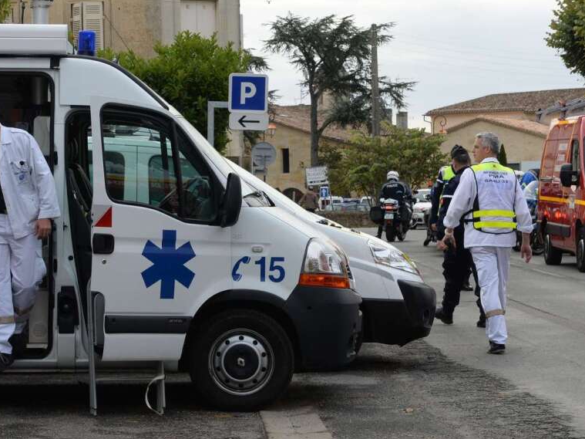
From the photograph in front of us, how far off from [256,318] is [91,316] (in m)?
1.04

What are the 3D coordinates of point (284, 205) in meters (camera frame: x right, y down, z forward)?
(-0.06, -0.11, 11.57)

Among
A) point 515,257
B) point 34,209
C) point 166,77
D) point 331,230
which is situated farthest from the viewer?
point 166,77

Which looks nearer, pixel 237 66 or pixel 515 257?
pixel 515 257

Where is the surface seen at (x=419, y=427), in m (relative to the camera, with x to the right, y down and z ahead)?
(0.76, 1.24, 8.58)

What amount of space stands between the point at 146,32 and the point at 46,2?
25.0 meters

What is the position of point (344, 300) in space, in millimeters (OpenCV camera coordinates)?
(329, 510, 9000)

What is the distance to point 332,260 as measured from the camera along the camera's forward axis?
29.8 feet

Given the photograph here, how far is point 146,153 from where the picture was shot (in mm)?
8888

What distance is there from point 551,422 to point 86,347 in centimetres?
287

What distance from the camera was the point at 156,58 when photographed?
4566 centimetres

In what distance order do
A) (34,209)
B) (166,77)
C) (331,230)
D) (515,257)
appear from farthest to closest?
(166,77), (515,257), (331,230), (34,209)

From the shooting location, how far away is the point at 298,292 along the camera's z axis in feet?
29.3

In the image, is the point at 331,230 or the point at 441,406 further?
the point at 331,230

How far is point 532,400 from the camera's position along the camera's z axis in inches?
376

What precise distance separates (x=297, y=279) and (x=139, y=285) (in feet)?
3.27

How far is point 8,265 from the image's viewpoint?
8718 mm

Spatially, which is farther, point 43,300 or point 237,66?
point 237,66

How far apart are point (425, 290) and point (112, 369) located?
10.3 ft

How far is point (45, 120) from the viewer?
372 inches

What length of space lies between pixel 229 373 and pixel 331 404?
2.88 feet

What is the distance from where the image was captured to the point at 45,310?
29.8 feet

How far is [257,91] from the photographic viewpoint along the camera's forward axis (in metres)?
18.0
